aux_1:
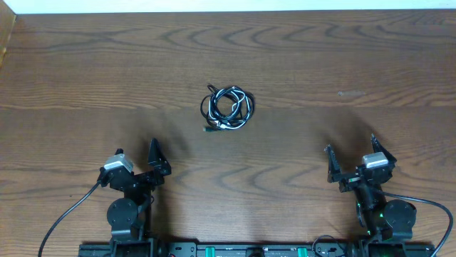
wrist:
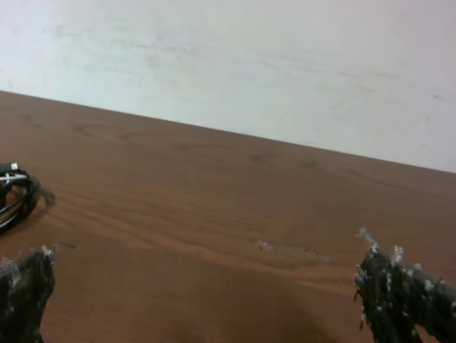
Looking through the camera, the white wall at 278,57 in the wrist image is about 55 cm away.
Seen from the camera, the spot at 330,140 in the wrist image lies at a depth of 61 cm.
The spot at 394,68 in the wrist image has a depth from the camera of 54 cm.
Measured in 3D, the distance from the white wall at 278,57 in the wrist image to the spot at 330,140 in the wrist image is 19 cm.
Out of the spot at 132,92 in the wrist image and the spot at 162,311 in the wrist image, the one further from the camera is the spot at 132,92 in the wrist image.
